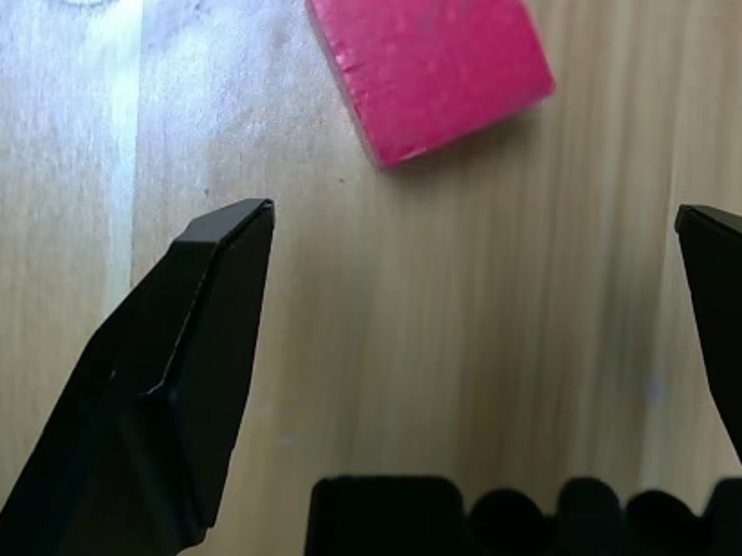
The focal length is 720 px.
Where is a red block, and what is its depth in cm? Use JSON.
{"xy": [428, 29], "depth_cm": 14.0}
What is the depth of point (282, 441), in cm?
18.1
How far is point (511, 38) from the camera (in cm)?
14.2
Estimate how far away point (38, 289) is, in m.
0.173
